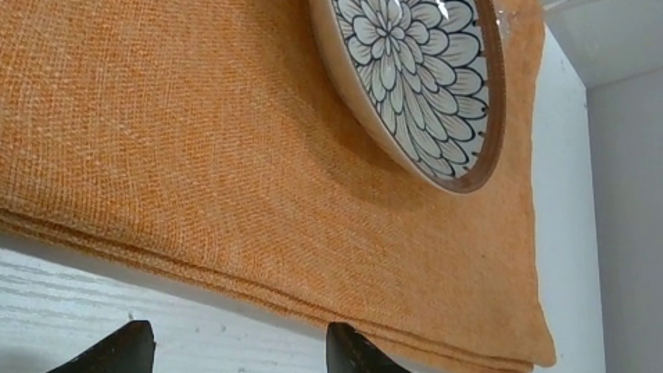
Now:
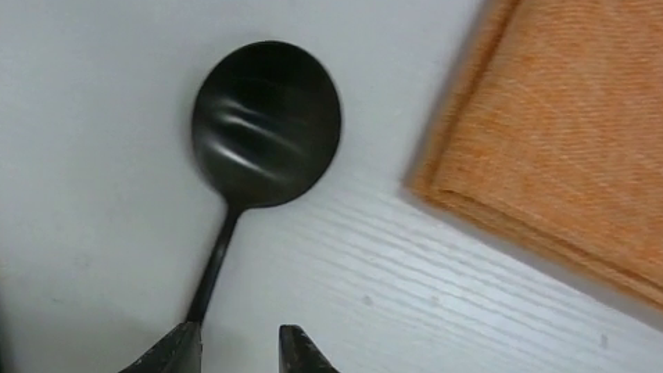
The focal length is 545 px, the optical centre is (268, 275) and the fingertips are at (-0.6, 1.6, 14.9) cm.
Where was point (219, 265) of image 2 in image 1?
out of view
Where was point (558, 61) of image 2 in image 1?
[8, 15]
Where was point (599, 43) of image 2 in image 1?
[54, 0]
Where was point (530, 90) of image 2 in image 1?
out of view
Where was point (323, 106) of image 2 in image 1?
out of view
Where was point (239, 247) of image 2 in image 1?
out of view
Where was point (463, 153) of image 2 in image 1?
out of view
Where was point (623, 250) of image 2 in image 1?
[121, 225]
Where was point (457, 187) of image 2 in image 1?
out of view
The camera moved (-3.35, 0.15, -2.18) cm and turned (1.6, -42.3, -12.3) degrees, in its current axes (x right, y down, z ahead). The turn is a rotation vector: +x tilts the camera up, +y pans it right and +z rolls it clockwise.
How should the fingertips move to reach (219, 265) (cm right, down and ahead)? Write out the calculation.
Match in image 1: out of view, so can't triangulate
Estimated depth: about 18.8 cm
Right of the camera = (x - centre x) * depth / focal length = (219 - 268) * 18.8 / 545 = -1.7 cm
Down from the camera = (y - centre y) * depth / focal length = (265 - 275) * 18.8 / 545 = -0.3 cm
Offset = (right, down, depth) - fingertips = (-1.7, -0.3, 18.8) - (-0.6, 1.6, 14.9) = (-1.1, -1.9, 3.9) cm
Between the fingers? no
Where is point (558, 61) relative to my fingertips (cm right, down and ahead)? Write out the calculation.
Match in image 1: (8, 15)
Lens distortion: too large to triangulate
Estimated depth: about 18.0 cm
Right of the camera: about 9.7 cm
Down from the camera: about -7.2 cm
Offset = (right, down, depth) - fingertips = (9.7, -7.2, 18.0) - (-0.6, 1.6, 14.9) = (10.3, -8.8, 3.1) cm
Between the fingers? no
